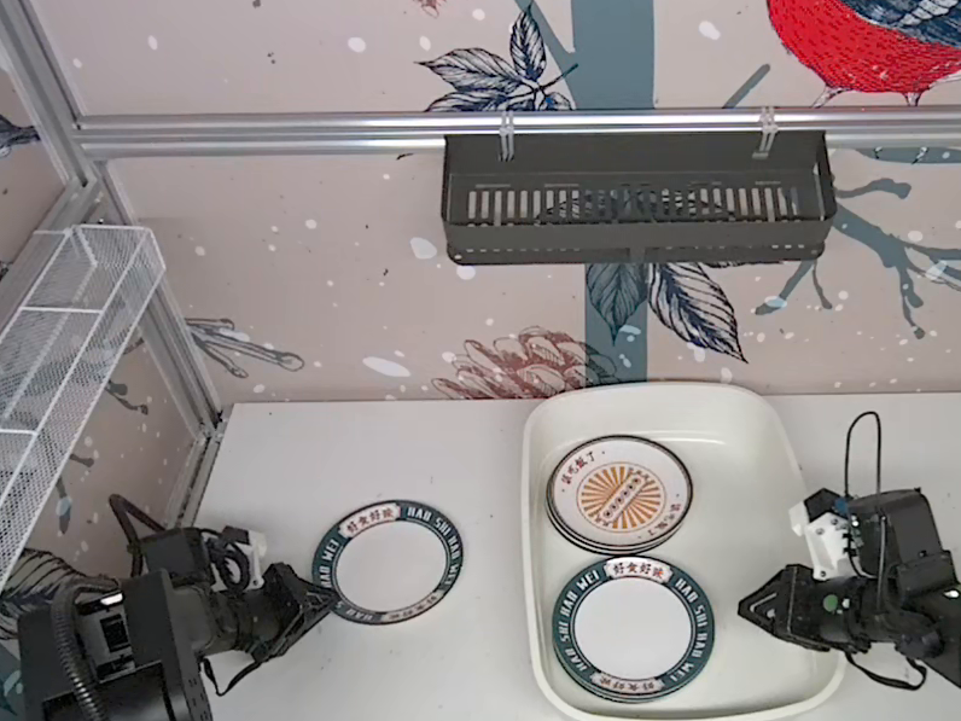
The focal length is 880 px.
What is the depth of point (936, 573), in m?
0.704
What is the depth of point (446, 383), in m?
1.258
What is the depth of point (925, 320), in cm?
118.1
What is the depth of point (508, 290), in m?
1.146
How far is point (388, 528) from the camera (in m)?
1.100
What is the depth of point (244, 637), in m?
0.892
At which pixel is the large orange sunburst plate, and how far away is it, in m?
(612, 493), 1.106 m
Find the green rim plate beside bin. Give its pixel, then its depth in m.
(636, 628), 0.983 m
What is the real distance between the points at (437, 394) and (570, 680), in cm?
50.7
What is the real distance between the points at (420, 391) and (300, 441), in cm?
18.0
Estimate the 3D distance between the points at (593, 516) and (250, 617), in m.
0.413
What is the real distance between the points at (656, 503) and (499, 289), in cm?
34.5
